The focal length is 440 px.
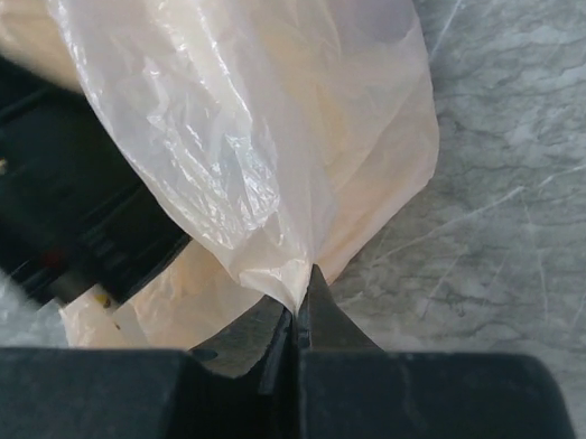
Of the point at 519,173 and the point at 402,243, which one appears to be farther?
the point at 402,243

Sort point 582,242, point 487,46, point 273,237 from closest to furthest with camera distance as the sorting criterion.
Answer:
point 273,237 → point 582,242 → point 487,46

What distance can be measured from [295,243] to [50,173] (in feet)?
0.26

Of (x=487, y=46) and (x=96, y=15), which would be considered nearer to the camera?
(x=96, y=15)

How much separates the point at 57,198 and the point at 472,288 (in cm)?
19.6

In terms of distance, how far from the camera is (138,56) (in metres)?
0.14

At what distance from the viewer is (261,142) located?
129mm

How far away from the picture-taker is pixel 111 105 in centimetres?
13.6

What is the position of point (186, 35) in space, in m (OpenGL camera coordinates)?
(-0.032, 0.056, -0.134)

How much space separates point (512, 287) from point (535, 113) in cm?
9.3

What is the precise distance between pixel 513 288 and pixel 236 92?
173 mm

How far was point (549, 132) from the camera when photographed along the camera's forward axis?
22.2 centimetres

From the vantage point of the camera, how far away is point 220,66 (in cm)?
13.1

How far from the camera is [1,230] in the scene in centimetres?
13.8

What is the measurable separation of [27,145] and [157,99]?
41 mm

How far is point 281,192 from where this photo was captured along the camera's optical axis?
12.5cm

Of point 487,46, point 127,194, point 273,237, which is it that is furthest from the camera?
point 487,46

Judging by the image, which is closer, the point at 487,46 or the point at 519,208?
the point at 519,208

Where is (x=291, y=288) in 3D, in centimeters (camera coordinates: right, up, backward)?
(0.0, -1.8, -11.8)

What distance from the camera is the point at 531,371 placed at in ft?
0.10

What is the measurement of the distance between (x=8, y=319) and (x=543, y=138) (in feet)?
1.56

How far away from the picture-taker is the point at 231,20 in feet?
0.43

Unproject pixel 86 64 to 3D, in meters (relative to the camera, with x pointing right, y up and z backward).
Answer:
(-0.061, 0.046, -0.133)
